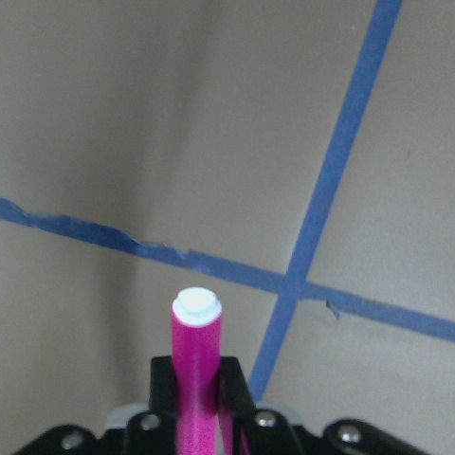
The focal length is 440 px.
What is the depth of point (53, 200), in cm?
20.1
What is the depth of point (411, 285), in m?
0.207
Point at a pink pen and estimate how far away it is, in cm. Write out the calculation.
Pixel: (196, 370)
Opposite edges: (173, 371), (218, 371)
Size in the image = 218 - 173 = 45 px
Actual size ≈ 1.5 cm
Distance from the camera = focal length × actual size / size in the image = 440 × 1.5 / 45 = 14.7 cm
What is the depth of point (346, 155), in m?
0.193
